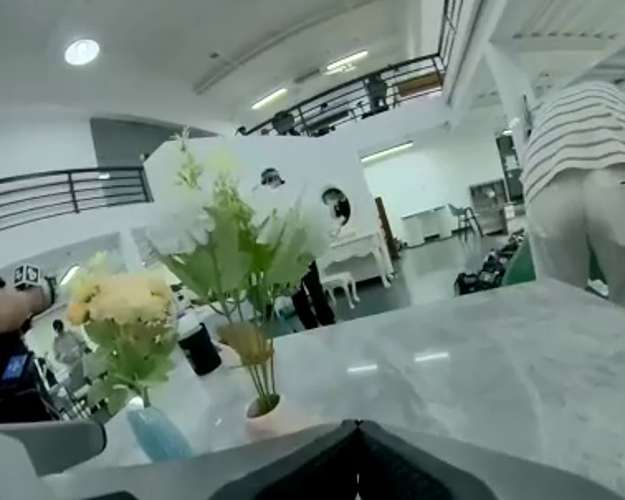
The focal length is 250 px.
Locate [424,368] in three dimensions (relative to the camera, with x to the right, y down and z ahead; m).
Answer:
(0.160, 0.170, 0.310)

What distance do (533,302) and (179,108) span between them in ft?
23.176

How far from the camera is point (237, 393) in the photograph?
45.5 cm

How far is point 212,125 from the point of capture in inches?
233.90

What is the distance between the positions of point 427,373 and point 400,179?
5250 millimetres

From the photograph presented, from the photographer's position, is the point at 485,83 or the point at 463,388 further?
the point at 485,83

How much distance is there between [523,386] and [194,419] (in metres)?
0.557

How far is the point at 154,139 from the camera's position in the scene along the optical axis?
17.229 ft

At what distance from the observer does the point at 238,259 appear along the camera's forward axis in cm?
16.9

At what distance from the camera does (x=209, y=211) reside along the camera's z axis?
15.6 cm

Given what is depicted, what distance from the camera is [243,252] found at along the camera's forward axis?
0.553ft

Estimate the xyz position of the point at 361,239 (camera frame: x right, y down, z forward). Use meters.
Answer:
(0.632, -0.150, 3.256)

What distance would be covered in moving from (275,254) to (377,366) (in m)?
0.305

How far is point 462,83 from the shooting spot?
3.036 meters

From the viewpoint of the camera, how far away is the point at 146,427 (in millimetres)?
242

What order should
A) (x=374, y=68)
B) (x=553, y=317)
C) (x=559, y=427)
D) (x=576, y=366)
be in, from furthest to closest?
(x=374, y=68) → (x=553, y=317) → (x=576, y=366) → (x=559, y=427)

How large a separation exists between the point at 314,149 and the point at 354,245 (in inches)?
62.74

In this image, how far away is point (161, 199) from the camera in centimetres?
15.7

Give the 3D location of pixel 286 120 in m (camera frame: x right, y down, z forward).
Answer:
(-0.598, -2.770, 5.288)

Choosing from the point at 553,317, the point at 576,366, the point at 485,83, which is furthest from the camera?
the point at 485,83

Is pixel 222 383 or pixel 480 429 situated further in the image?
pixel 222 383

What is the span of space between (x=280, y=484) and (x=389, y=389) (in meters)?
0.298

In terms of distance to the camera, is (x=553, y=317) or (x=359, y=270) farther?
(x=359, y=270)
